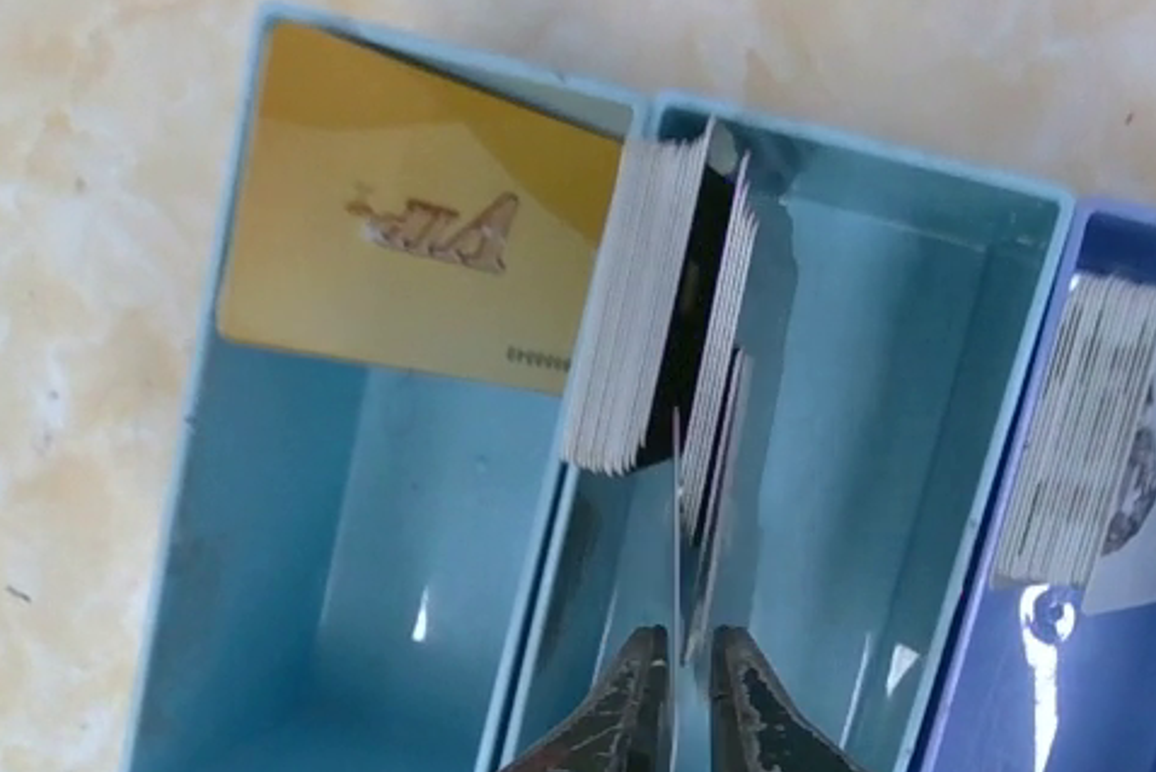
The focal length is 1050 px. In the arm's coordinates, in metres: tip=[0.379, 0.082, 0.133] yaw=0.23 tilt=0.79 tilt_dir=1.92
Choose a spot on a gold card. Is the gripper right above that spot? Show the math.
Gold card: pixel (422, 197)
Where the gripper would land: (753, 546)
Offset right in the picture ~ -0.057 m
Offset up in the picture ~ 0.073 m
Picture right, in the arm's axes = (cos(yaw), sin(yaw)) = (cos(0.23), sin(0.23)) = (0.974, 0.228)
Picture up, in the arm's axes = (-sin(yaw), cos(yaw)) = (-0.228, 0.974)
Move = offset right * picture right + offset up * picture up = -0.057 * (0.974, 0.228) + 0.073 * (-0.228, 0.974) = (-0.072, 0.058) m
New position = tip + move = (0.379, 0.082) + (-0.072, 0.058) = (0.307, 0.140) m
Distance to move = sqrt((-0.072)**2 + 0.058**2) = 0.092 m
Lined up (within 0.02 m)? 0.092 >= 0.02, so no
